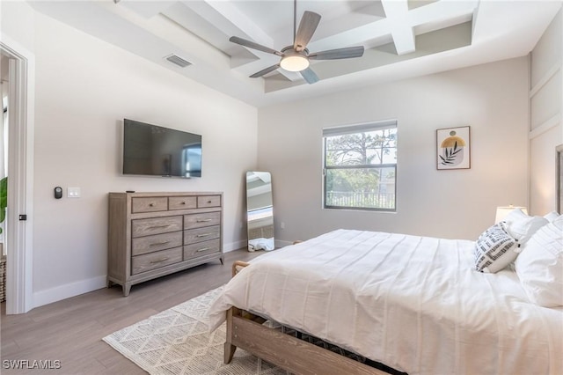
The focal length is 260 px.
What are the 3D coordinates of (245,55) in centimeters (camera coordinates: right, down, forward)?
(-51, -188, 367)

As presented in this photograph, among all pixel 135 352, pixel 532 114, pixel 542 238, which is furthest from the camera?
pixel 532 114

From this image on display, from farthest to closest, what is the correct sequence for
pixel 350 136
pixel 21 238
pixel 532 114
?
1. pixel 350 136
2. pixel 532 114
3. pixel 21 238

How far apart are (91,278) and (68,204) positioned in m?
0.86

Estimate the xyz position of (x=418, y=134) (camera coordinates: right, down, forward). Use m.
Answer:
(2.01, -0.78, 3.80)

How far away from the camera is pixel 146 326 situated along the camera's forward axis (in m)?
2.15

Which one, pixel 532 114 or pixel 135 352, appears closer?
pixel 135 352

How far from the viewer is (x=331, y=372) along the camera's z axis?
4.33 ft

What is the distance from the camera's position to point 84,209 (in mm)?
2824

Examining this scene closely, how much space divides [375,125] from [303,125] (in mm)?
1278

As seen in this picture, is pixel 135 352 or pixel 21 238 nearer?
pixel 135 352

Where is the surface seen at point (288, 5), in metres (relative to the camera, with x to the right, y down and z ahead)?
(0.07, -2.00, 2.83)

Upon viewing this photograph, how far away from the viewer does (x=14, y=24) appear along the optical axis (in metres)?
2.24

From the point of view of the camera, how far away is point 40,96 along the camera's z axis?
2.50m

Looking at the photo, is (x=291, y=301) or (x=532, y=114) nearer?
(x=291, y=301)

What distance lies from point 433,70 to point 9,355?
5185 mm

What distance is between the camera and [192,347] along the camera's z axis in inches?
73.8

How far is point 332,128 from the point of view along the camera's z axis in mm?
4527

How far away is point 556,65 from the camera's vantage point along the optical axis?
2.38 meters

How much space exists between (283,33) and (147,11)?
1.55 metres

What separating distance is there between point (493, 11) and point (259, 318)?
3353mm

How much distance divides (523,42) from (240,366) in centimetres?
424

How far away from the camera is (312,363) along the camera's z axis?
1377 mm
